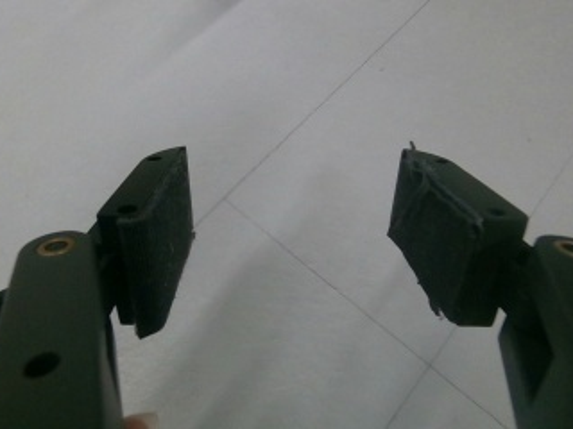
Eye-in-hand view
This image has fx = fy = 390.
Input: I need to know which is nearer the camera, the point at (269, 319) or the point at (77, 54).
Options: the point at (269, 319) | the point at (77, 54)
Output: the point at (269, 319)
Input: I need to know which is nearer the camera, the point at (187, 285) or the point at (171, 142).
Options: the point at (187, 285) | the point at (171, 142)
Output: the point at (187, 285)
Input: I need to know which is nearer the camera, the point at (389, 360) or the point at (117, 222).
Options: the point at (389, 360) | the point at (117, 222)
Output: the point at (117, 222)
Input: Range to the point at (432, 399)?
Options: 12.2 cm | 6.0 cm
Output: 12.2 cm
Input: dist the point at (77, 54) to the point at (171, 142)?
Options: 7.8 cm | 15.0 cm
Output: 7.8 cm
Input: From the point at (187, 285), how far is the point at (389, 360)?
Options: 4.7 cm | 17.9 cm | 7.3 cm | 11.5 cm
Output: 7.3 cm
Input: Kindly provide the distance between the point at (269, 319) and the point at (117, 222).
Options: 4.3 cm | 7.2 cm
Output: 7.2 cm
